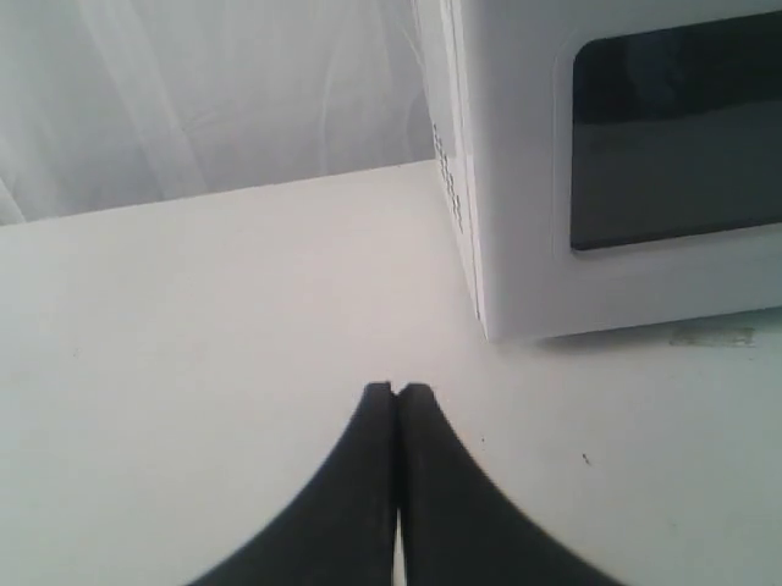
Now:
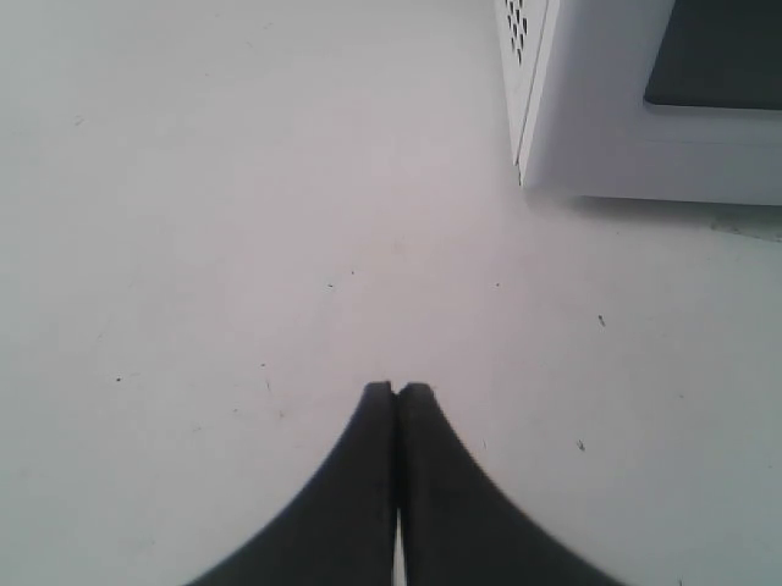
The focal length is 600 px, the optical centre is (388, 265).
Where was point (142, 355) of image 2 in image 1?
out of view
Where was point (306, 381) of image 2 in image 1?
hidden
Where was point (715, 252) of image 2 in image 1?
[678, 368]
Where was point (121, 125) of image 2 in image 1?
[113, 347]
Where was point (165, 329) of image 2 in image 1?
[166, 552]
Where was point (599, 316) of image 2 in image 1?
[581, 456]
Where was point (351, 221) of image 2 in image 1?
[334, 401]
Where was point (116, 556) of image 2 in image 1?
out of view
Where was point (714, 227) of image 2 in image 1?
[672, 343]
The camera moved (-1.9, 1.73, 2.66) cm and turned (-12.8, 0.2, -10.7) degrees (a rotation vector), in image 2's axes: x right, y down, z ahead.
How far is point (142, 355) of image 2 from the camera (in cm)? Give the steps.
In image 1: out of view, so can't triangulate
Depth ~ 25.7 cm
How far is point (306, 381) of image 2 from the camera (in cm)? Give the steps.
In image 1: hidden, so can't triangulate
Depth ~ 25.0 cm
